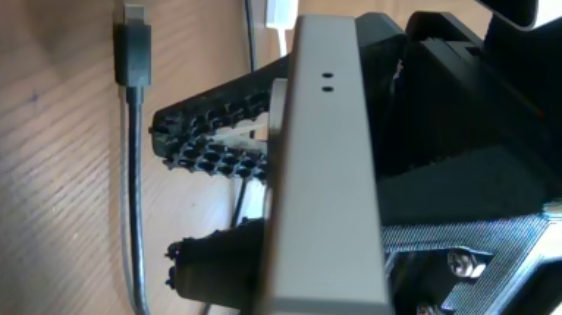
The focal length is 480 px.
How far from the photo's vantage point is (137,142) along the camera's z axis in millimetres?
191

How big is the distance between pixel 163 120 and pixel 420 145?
0.249 feet

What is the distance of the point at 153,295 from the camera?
0.246 metres

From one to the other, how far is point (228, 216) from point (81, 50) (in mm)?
272

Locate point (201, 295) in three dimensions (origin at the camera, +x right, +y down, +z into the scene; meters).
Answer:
(-0.017, 0.029, 0.102)

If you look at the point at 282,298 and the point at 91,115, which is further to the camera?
the point at 91,115

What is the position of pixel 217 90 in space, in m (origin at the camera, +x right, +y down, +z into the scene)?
(-0.017, -0.019, 0.134)

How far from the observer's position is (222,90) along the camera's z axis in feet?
0.438

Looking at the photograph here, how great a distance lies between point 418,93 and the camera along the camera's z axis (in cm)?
14.2

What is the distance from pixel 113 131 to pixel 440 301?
0.131 meters

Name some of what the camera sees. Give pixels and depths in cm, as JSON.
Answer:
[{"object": "phone", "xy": [323, 186], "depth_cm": 7.6}]

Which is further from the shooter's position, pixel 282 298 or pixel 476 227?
pixel 476 227

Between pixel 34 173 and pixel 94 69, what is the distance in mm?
44

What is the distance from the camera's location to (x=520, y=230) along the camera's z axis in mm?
93

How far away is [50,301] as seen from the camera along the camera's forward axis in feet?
0.499

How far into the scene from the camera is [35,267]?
14.2 centimetres

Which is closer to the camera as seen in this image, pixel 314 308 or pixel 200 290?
pixel 314 308

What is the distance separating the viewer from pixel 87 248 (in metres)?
0.172
